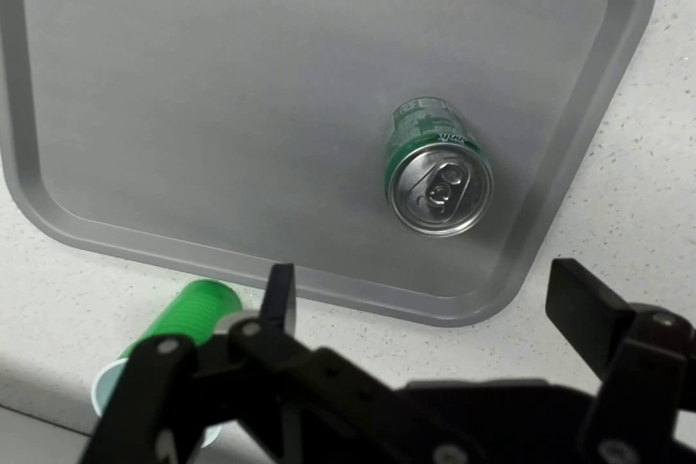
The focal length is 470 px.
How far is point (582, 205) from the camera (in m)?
0.35
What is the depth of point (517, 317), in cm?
39.5
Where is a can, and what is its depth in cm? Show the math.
Location: (439, 174)
Edges: (386, 166), (489, 166)
Size in the image = 489 − 386 = 103 px
Physical size ≈ 5.1 cm
Distance = focal length × physical size / size in the image = 470 × 5.1 / 103 = 23.3 cm
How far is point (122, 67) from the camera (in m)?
0.33
